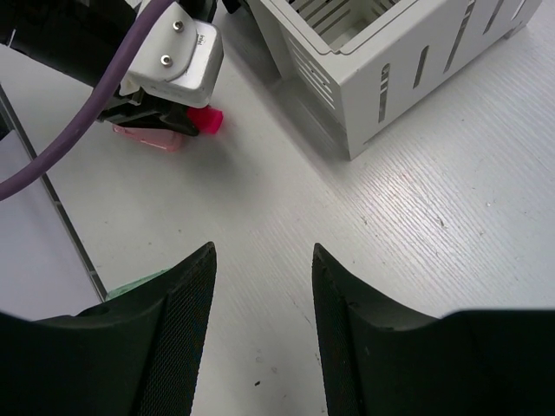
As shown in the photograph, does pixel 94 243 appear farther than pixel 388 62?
Yes

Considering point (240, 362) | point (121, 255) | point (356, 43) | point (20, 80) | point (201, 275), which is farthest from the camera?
point (20, 80)

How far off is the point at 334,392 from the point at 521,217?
0.251 meters

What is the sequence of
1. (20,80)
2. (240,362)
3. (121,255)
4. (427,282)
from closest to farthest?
(427,282), (240,362), (121,255), (20,80)

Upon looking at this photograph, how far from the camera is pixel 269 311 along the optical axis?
0.989 feet

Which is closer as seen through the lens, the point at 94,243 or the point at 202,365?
the point at 202,365

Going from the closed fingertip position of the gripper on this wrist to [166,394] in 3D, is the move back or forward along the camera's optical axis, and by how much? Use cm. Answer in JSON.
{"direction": "back", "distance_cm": 6.6}

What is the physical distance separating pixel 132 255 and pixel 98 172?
104mm

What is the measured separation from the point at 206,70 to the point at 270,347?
0.747 ft

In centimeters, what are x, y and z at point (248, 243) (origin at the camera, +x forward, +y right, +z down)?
(31.7, -2.7, 2.8)

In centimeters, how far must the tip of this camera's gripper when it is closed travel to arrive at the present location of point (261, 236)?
16.6

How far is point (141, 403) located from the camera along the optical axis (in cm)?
7.3

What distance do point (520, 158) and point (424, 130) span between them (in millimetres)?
77

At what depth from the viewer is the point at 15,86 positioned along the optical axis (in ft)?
1.403

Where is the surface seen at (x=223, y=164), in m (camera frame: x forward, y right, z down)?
(0.336, -0.054, -0.048)

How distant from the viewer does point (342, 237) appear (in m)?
0.296

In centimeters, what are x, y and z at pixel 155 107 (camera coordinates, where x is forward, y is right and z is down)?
(23.9, -8.6, -7.5)

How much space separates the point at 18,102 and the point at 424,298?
0.512 meters

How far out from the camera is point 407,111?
0.983ft

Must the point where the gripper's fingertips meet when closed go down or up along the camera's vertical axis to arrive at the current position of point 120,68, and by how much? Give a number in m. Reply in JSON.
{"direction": "up", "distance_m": 0.086}

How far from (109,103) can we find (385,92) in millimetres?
195

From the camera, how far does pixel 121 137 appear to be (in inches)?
14.67

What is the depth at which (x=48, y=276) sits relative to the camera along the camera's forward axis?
366 millimetres

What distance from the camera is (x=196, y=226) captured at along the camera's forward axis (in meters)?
0.333

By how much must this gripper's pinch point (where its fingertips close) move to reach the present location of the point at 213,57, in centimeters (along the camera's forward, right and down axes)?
(3.9, -2.9, -10.3)

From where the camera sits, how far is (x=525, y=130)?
273 mm

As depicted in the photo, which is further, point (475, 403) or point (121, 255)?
point (121, 255)
